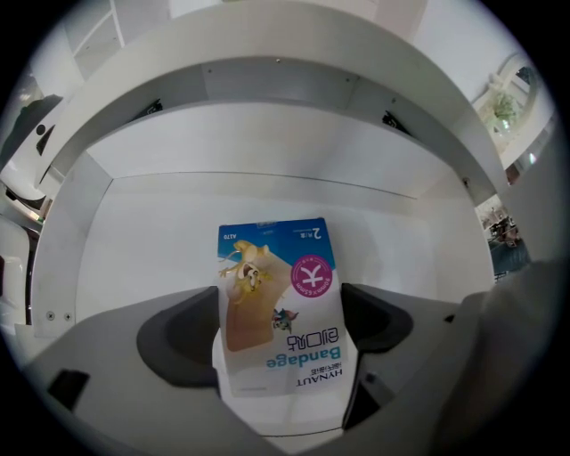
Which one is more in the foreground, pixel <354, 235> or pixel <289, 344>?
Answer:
pixel <289, 344>
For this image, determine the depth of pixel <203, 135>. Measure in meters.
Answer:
0.101 m
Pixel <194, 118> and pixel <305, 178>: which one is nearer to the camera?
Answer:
pixel <194, 118>
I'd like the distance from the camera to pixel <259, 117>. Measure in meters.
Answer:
0.089 m
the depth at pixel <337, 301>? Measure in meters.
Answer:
0.097 m
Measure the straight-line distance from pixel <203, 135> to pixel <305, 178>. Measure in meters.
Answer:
0.114 m
